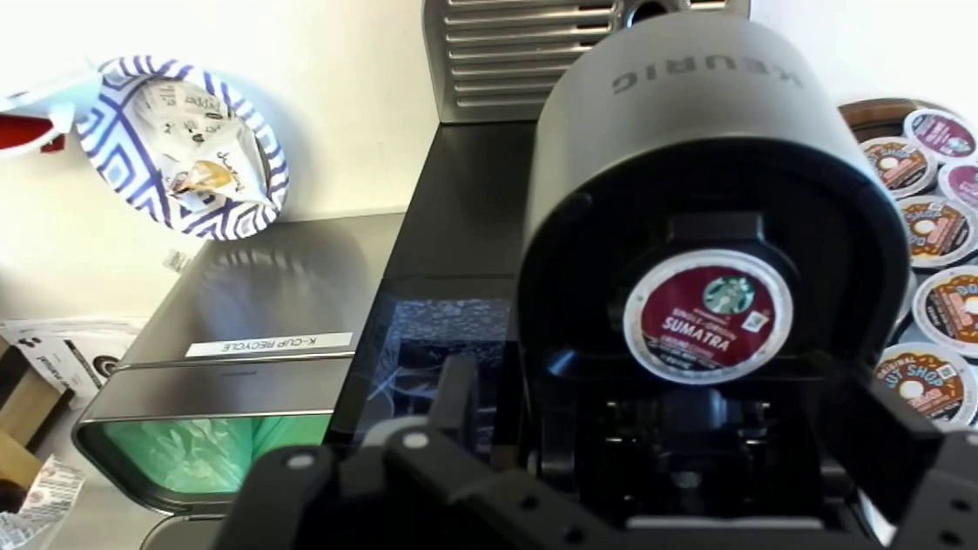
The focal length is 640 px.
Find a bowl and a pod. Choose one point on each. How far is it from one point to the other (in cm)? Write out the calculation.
Bowl: at (109, 148), depth: about 48.5 cm
Pod: at (710, 317), depth: about 19.4 cm
Offset in the image plane: about 39.4 cm
Depth offset = 48.5 - 19.4 = 29.1 cm
Total distance = sqrt(offset in the image plane^2 + depth offset^2) = sqrt(39.4^2 + 29.1^2) = 49.0 cm
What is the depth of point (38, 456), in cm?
68.6
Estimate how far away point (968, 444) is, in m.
0.114
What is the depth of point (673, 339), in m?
0.200
